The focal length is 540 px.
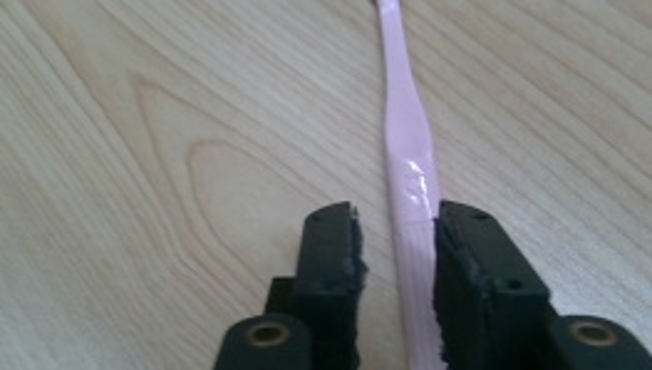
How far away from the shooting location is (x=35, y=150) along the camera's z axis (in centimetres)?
15.8

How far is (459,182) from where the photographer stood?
0.450ft

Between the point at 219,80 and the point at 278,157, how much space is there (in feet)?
0.10

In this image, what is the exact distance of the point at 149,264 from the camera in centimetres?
14.0

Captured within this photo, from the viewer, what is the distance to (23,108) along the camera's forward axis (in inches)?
6.49

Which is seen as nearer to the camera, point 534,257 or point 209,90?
point 534,257

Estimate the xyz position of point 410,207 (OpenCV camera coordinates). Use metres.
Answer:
(0.022, 0.006, 0.136)

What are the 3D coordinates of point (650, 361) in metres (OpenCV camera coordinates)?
(0.039, 0.021, 0.062)

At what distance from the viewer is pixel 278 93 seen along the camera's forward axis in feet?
0.51

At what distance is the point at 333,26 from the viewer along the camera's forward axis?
0.16 metres

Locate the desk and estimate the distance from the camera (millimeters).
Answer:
[135,167], 152 millimeters

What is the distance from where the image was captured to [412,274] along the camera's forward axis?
0.425ft

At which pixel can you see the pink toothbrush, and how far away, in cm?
(402,152), 14.2 cm

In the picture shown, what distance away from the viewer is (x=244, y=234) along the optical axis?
13.9 centimetres

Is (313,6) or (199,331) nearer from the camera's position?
(199,331)

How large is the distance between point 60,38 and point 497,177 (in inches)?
5.44

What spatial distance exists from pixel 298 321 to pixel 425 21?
112mm

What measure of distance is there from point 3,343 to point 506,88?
0.15m

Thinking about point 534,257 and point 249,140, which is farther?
point 249,140
